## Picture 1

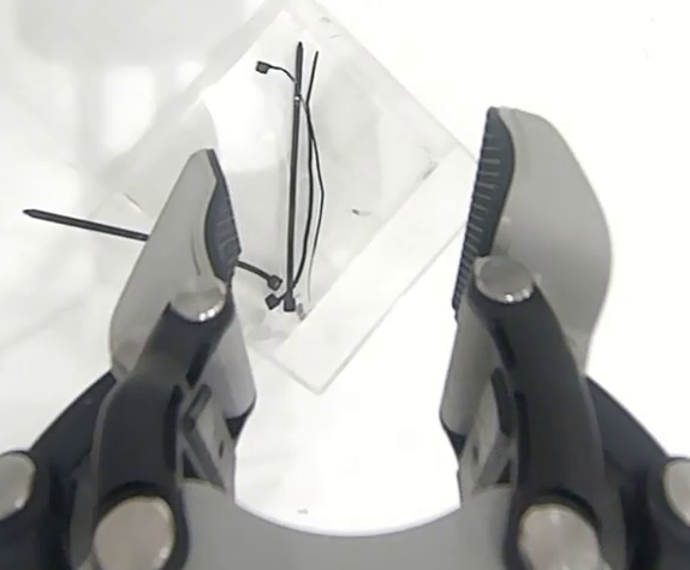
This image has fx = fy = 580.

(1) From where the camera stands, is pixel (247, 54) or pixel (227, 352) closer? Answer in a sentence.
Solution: The nearer to the camera, of pixel (247, 54) and pixel (227, 352), is pixel (227, 352).
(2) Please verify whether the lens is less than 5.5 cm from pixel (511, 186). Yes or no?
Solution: No
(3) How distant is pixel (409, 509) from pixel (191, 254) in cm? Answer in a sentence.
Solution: Pixel (409, 509) lies at a distance from pixel (191, 254) of about 21.4 cm.
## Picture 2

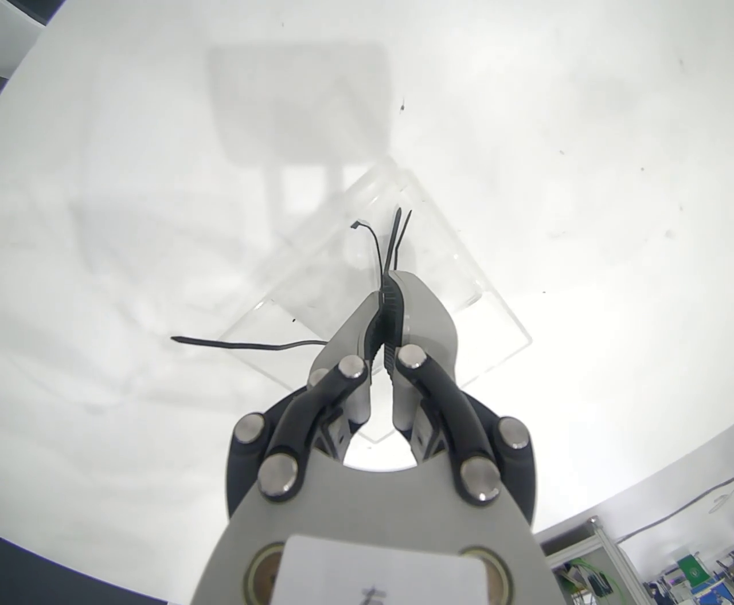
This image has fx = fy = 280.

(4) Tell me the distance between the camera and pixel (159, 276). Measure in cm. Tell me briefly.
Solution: Pixel (159, 276) appears at a camera distance of 12.7 cm.
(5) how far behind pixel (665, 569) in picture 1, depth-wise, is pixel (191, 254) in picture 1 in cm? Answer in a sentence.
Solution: The depth gap between pixel (665, 569) in picture 1 and the farther pixel (191, 254) in picture 1 is 3.5 cm.
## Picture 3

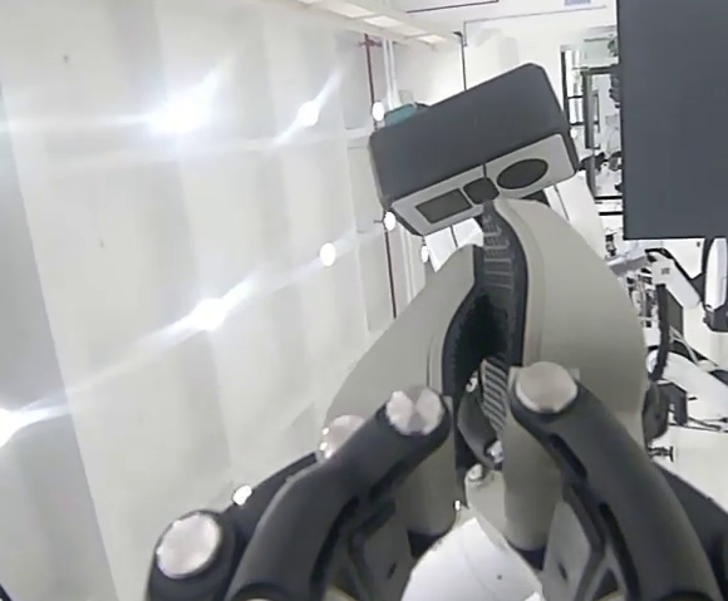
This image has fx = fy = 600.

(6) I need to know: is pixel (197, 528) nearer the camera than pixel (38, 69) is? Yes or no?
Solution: Yes
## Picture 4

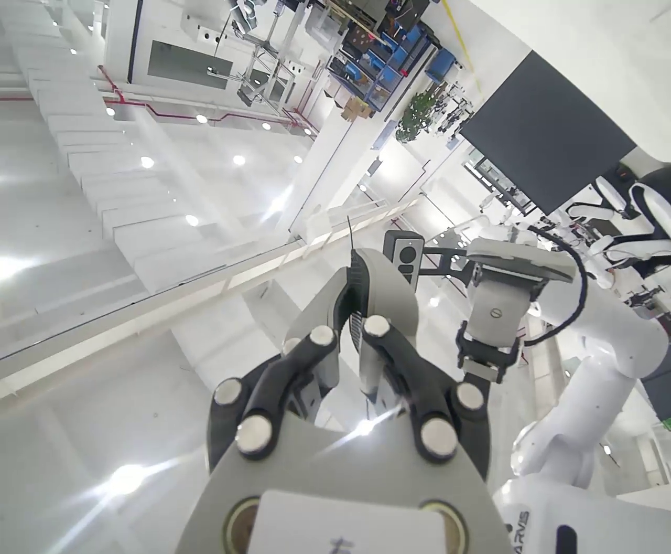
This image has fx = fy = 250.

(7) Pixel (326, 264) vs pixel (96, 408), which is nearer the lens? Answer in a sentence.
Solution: When pixel (326, 264) and pixel (96, 408) are compared by distance to the camera, the closer is pixel (96, 408).
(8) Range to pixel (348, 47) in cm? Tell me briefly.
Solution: Looking through the camera, pixel (348, 47) is about 353.9 cm away.
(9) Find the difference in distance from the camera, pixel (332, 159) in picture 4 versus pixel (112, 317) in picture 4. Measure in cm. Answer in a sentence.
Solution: The difference in camera distance, pixel (332, 159) in picture 4 minus pixel (112, 317) in picture 4, is 169.5 cm.
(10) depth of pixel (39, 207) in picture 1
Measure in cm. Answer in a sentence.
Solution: The camera sees pixel (39, 207) in picture 1 at a depth of 19.2 cm.
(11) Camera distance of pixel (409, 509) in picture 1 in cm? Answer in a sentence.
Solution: Seen from the camera, pixel (409, 509) in picture 1 lies at a depth of 28.2 cm.
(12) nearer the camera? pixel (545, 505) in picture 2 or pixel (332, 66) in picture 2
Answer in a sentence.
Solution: Of pixel (332, 66) in picture 2 and pixel (545, 505) in picture 2, the one nearer the lens is pixel (332, 66) in picture 2.
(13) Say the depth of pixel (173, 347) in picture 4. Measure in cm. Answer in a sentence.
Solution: The camera sees pixel (173, 347) in picture 4 at a depth of 268.6 cm.
